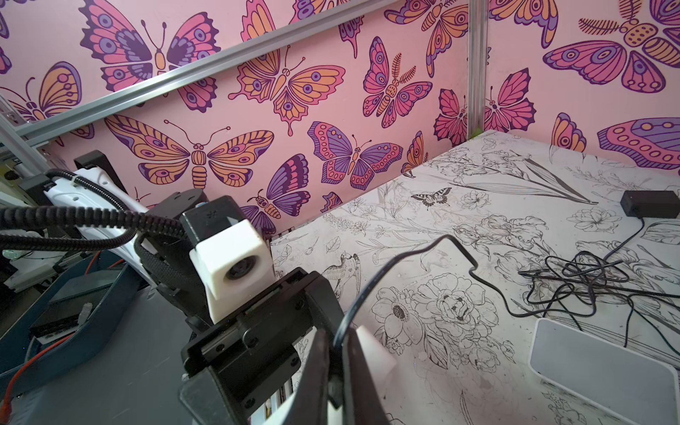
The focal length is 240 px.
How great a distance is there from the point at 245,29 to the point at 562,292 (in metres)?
0.687

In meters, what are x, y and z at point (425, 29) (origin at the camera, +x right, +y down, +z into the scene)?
(0.232, -0.416, 0.601)

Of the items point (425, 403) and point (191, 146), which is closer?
point (425, 403)

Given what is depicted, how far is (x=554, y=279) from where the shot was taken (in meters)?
0.340

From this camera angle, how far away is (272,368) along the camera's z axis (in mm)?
186

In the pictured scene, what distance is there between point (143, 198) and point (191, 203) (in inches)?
19.40

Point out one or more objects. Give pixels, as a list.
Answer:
- thin black cable (465, 255)

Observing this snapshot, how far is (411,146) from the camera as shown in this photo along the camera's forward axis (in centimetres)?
73.3

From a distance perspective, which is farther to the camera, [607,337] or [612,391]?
[607,337]

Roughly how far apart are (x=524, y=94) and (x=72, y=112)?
980 mm

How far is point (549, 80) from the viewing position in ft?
1.764

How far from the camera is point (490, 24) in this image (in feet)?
2.001

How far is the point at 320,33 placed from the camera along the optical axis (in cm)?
53.4

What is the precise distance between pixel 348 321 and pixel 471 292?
350 millimetres

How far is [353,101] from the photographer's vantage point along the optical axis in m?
0.619

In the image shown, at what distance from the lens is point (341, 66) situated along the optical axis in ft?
1.888

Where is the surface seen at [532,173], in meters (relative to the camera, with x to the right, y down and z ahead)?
(0.427, -0.066, 0.513)

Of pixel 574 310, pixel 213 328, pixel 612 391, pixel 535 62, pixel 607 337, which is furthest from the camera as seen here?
pixel 535 62
